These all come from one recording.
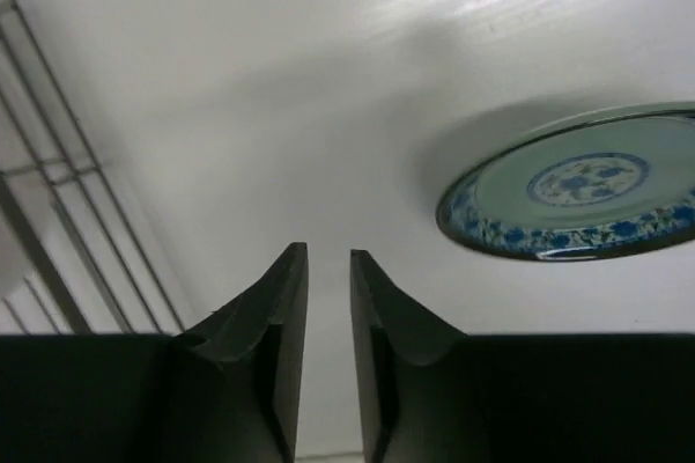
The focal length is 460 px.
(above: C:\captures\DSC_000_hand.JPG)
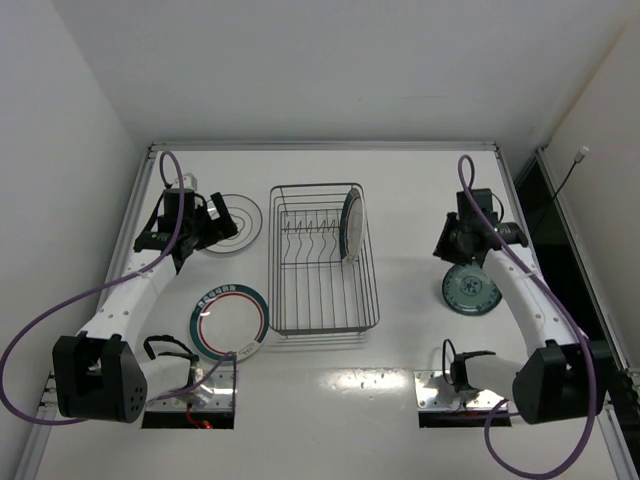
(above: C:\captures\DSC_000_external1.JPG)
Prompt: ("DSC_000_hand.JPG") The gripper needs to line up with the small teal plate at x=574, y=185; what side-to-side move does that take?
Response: The off-center distance of the small teal plate at x=574, y=185 from the gripper centerline is 142 mm to the right.

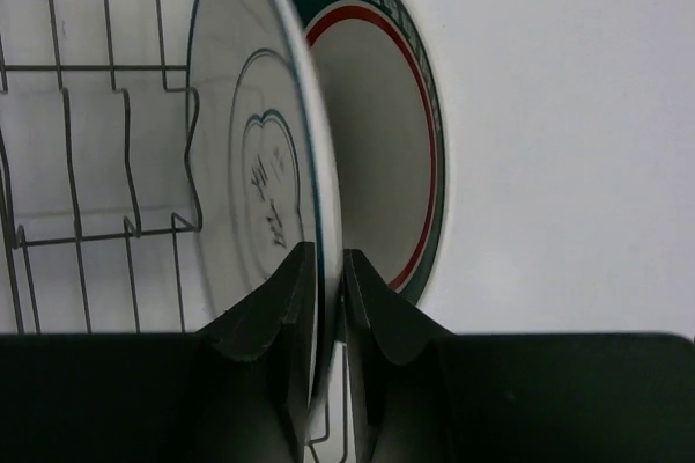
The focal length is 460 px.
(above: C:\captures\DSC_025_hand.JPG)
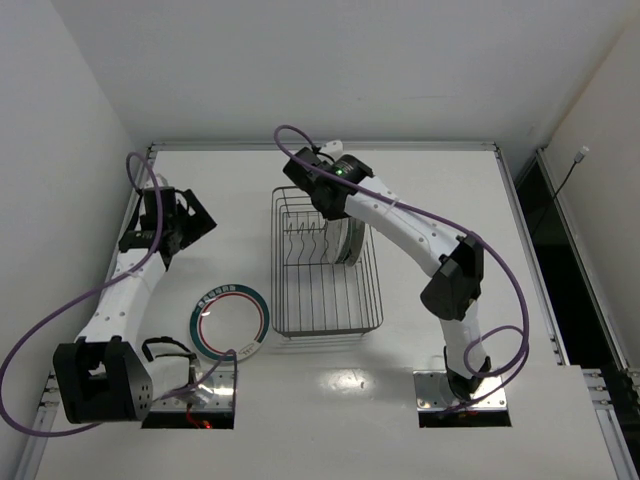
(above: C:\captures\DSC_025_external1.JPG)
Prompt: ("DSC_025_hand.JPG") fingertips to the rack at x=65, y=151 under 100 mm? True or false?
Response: False

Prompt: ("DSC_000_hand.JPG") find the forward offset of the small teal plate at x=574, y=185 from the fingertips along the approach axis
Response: The approach-axis offset between the TCP and the small teal plate at x=574, y=185 is 90 mm.

